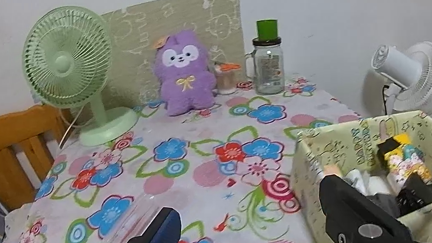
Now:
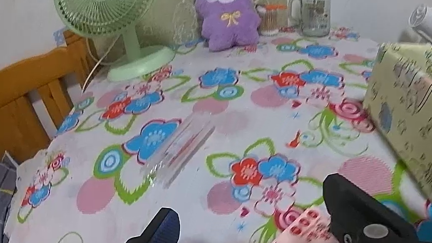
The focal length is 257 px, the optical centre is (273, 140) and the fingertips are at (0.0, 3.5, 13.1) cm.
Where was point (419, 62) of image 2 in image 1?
[345, 141]
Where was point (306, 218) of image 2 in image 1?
out of view
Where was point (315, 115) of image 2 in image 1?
[246, 194]
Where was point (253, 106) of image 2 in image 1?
[194, 184]
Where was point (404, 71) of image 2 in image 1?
[310, 168]
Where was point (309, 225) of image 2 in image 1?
out of view
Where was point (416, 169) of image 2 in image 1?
out of view
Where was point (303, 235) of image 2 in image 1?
out of view
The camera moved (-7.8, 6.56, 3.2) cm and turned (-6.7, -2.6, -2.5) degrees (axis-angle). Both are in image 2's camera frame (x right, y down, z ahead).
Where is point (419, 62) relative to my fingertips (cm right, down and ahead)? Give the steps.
In image 1: (345, 141)
Lens distortion: too large to triangulate
Depth by eye ≈ 26.9 cm
Right of the camera ≈ 18.1 cm
Down from the camera ≈ -9.6 cm
Offset = (right, down, depth) − fingertips = (18.1, -9.6, 26.9) − (0.0, 3.5, 13.1) = (18.1, -13.1, 13.8) cm
Would closing now pinch that exact spot? no
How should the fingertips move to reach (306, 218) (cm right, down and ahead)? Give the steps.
In image 1: out of view, so can't triangulate
Depth by eye ≈ 19.9 cm
Right of the camera ≈ 2.7 cm
Down from the camera ≈ 6.3 cm
Offset = (right, down, depth) − fingertips = (2.7, 6.3, 19.9) − (0.0, 3.5, 13.1) = (2.7, 2.8, 6.8) cm
Would closing now pinch that exact spot? no
